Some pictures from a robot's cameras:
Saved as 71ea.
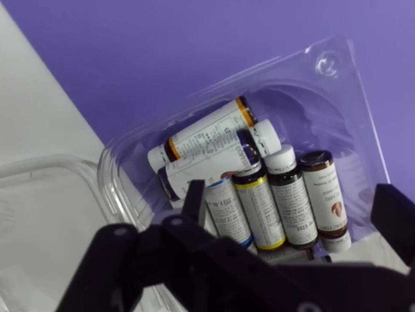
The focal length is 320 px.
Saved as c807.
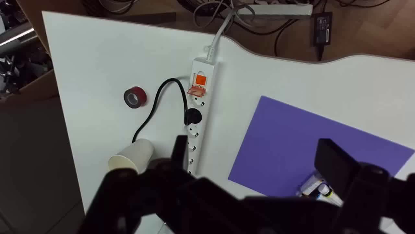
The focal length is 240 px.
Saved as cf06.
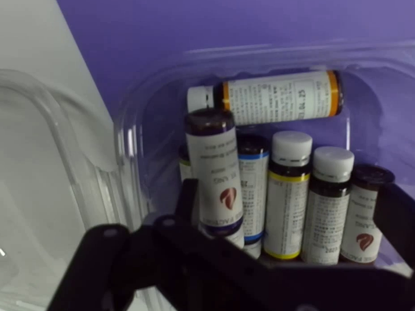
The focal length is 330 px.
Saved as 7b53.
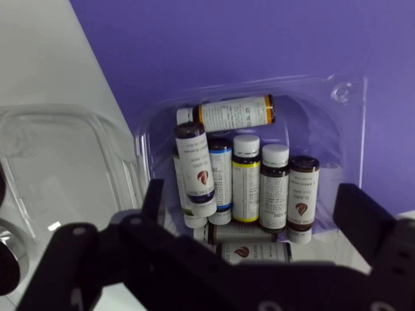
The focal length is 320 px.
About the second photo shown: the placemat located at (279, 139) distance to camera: 22 inches
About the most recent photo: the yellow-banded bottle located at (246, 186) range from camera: 11 inches
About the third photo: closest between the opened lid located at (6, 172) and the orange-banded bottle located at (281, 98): the orange-banded bottle
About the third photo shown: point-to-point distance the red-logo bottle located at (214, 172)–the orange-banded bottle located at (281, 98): 2 inches
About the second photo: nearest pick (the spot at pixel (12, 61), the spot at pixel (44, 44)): the spot at pixel (44, 44)
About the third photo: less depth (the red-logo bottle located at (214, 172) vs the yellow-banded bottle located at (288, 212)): the red-logo bottle
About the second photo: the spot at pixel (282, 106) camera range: 20 inches
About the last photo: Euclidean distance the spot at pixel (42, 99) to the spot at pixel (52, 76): 1 inch
